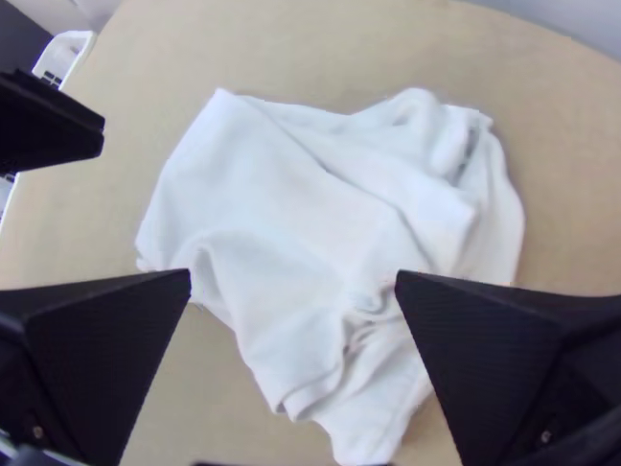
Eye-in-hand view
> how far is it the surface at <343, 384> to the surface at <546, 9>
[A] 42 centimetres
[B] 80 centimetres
[A]
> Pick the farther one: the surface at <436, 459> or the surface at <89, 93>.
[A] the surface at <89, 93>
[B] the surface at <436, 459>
[A]
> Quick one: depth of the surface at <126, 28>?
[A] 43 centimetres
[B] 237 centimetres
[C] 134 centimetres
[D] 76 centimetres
[A]
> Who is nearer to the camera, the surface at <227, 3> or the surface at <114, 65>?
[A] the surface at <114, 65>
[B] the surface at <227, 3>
[B]
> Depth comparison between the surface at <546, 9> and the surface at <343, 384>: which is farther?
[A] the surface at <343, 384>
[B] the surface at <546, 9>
[B]
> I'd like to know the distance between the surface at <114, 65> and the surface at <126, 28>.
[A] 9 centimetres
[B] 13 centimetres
[A]
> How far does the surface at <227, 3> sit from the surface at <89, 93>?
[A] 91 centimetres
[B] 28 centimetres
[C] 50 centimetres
[B]
